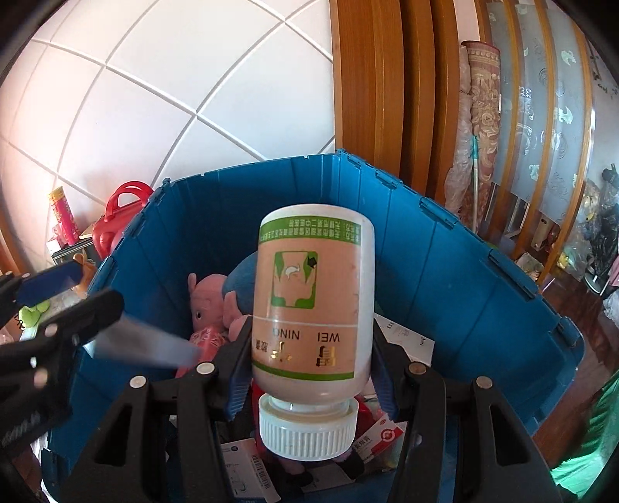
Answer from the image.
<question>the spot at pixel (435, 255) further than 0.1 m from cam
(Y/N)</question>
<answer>Y.</answer>
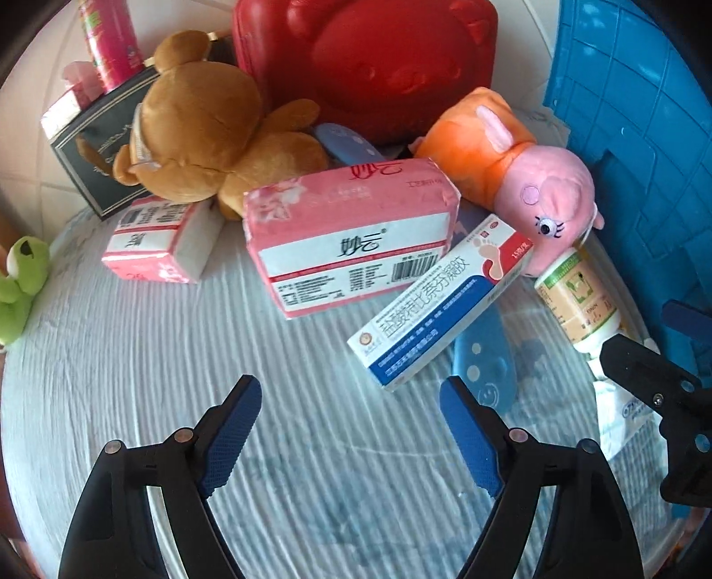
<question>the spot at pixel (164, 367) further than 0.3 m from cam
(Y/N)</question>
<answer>N.</answer>
